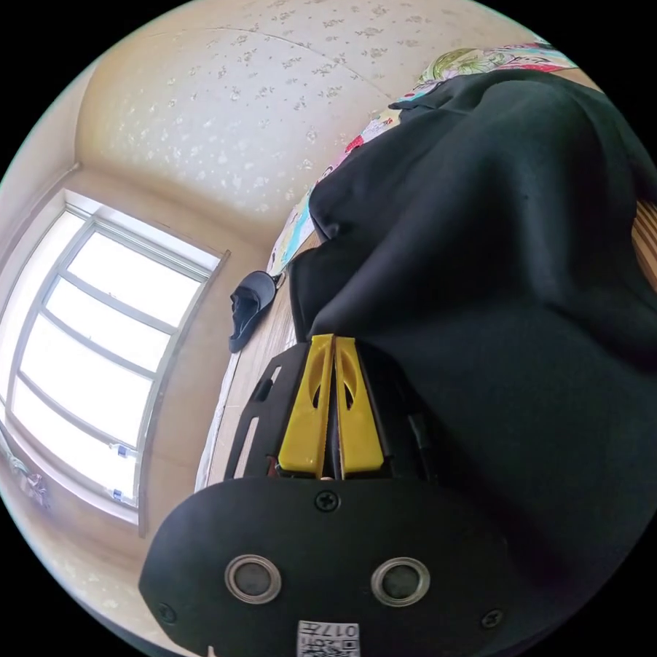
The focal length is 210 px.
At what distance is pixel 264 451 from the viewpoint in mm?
61

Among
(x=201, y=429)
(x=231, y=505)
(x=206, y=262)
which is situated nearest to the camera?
(x=231, y=505)

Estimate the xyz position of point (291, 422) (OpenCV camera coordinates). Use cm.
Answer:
(-1.4, 3.5, 7.1)

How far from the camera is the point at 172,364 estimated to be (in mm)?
927

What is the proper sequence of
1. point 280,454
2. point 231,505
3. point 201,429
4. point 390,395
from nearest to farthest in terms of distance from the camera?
point 231,505 → point 280,454 → point 390,395 → point 201,429

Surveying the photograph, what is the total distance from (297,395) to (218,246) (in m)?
1.491

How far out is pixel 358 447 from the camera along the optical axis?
0.063 m

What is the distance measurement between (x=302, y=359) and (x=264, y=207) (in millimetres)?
1408

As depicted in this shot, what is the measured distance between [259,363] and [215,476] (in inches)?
15.14

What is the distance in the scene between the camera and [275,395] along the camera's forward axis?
8.2 centimetres

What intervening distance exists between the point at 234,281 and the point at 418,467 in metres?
1.403

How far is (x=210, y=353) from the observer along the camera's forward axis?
105.6 cm

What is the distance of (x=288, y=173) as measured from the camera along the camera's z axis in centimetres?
98.8

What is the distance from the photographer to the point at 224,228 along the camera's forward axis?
4.220 ft

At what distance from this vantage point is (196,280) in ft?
4.137

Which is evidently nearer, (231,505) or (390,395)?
(231,505)

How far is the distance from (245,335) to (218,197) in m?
1.133

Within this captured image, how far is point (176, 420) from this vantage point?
845 millimetres

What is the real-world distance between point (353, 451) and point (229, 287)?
1358 mm

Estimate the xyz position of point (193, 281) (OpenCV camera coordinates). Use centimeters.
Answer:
(-95.5, -34.1, 126.4)

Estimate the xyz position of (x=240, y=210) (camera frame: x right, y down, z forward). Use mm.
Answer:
(-601, -805, 1201)

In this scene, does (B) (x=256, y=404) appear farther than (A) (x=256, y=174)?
No

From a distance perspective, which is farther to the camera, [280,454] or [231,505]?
[280,454]
